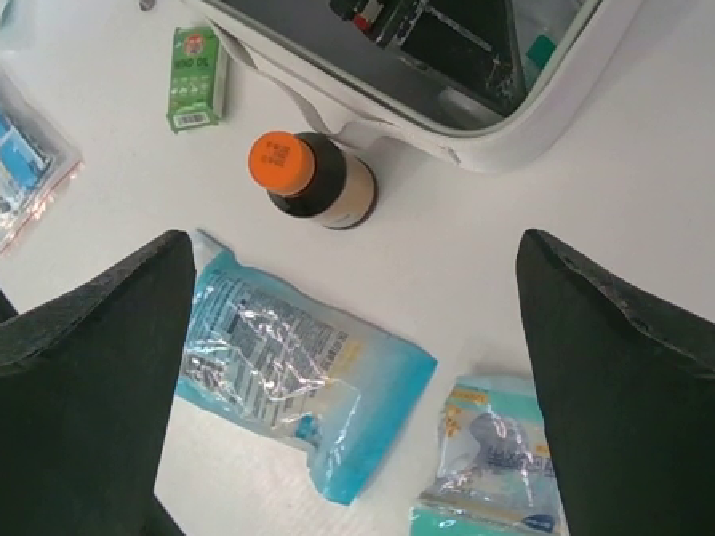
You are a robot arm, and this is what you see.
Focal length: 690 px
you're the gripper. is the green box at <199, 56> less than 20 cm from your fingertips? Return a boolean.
False
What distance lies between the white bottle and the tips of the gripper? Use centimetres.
About 24.6 cm.
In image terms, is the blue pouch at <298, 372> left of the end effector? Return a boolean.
True
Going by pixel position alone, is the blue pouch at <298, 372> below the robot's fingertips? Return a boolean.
True.
